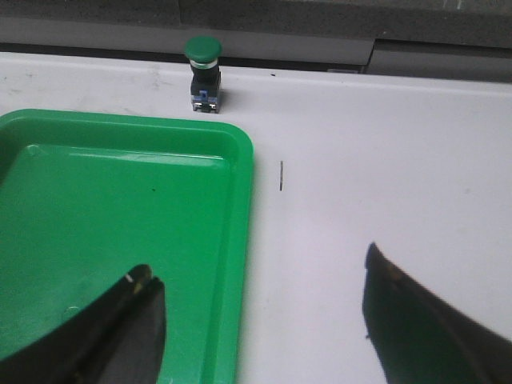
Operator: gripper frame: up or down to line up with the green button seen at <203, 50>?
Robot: In the gripper's frame, pointing straight at the green button seen at <203, 50> requires the gripper to move up.
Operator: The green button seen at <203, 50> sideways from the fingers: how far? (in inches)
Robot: For the green button seen at <203, 50>: 2.2 inches to the left.
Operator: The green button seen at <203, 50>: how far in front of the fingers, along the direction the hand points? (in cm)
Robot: 31.9 centimetres ahead.
